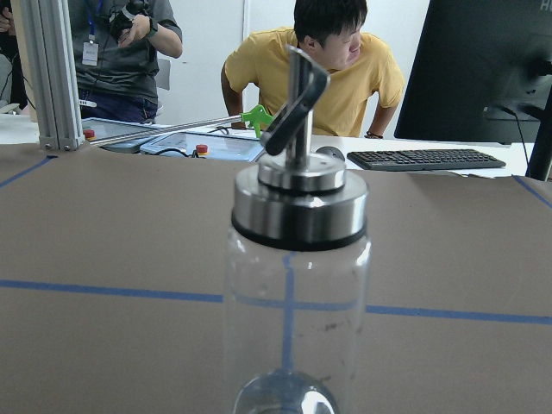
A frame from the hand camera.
The range from the camera to the spot at (461, 231) is 0.51 metres.
From the viewpoint of this photo, the spot at (433, 395) is 0.27 metres away.
Ranking the spot at (277, 264) and the spot at (462, 131) by depth, the farther comes out as the spot at (462, 131).
The distance between the lens and the spot at (509, 259) is 0.45 metres.
In camera coordinates, the spot at (449, 368) has a depth of 0.29 metres.
The camera sees the spot at (235, 398) at a depth of 0.17 metres.
